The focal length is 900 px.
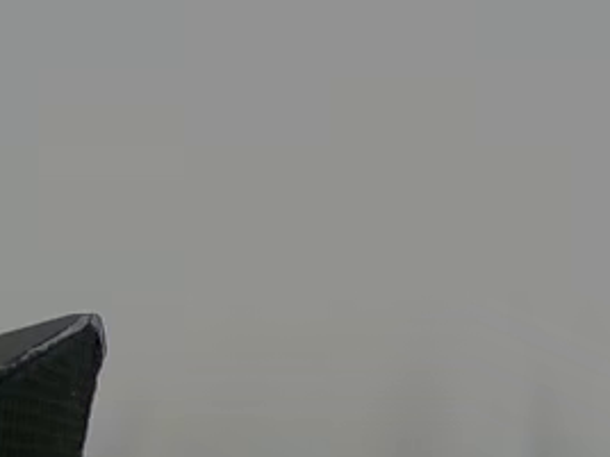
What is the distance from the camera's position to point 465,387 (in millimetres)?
153

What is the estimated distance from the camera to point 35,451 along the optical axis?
0.081 m

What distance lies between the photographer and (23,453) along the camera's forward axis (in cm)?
7.8

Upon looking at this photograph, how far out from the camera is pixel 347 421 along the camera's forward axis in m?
0.147

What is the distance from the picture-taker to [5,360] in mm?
80
